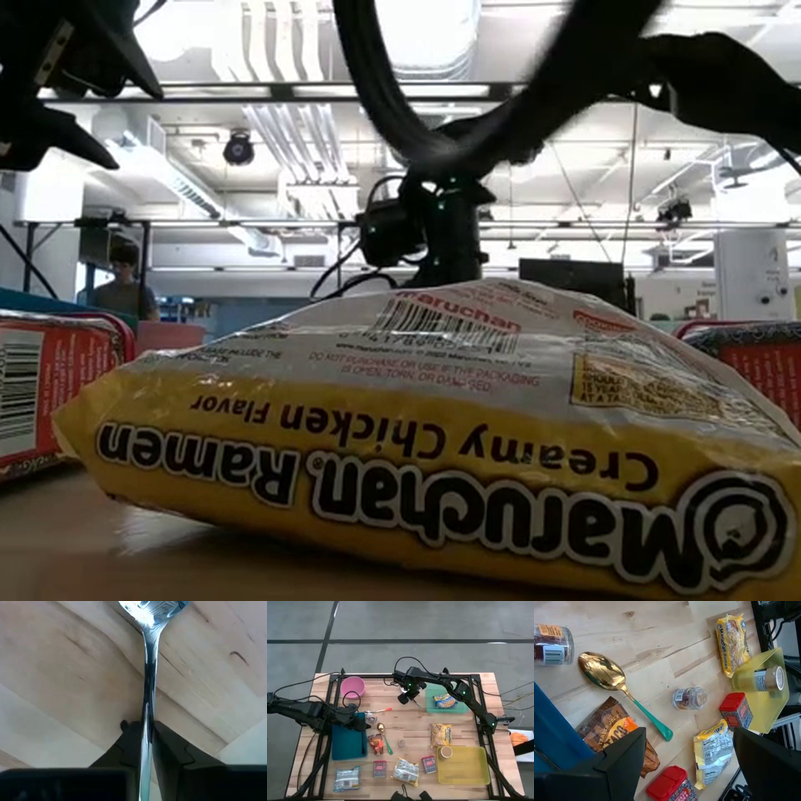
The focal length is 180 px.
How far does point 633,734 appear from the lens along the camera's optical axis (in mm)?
95

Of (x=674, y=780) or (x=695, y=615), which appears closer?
(x=674, y=780)

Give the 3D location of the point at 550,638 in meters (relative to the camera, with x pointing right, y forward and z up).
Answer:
(-0.114, 0.180, 0.062)

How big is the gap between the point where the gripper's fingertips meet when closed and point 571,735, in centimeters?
14.9

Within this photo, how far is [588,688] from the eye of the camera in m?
0.242

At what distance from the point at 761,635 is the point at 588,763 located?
689mm

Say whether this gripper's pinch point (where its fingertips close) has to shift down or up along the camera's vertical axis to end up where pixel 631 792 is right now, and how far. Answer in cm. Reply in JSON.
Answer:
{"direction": "down", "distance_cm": 2.1}

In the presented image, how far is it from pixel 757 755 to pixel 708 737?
0.900 ft

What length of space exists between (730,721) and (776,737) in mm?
432

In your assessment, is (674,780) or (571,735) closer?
(571,735)

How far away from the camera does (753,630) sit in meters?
0.583

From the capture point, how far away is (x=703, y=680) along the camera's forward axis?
405 mm

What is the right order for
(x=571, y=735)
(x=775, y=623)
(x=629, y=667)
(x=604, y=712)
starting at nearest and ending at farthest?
(x=571, y=735)
(x=604, y=712)
(x=629, y=667)
(x=775, y=623)

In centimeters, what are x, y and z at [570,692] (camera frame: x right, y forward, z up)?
(-12.0, 22.8, 1.0)

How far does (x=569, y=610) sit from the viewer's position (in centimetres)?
22.9

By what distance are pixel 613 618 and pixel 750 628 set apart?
47.1 cm

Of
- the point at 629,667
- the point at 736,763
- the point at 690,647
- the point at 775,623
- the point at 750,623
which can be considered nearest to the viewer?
the point at 629,667

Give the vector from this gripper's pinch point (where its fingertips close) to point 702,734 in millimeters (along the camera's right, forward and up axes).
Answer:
(56, 254, -47)

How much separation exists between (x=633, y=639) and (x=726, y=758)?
295 millimetres

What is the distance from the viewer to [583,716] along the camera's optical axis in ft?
0.781

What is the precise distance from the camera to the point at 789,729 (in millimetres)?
758

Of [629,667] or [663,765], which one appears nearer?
[629,667]

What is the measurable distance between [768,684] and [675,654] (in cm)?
23.4

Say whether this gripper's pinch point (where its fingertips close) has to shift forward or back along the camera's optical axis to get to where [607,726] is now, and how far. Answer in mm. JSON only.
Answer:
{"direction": "forward", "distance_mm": 137}

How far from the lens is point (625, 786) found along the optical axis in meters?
0.074

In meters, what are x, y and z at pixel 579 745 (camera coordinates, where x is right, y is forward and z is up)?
(-0.098, 0.203, -0.049)

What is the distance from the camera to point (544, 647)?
0.179 meters
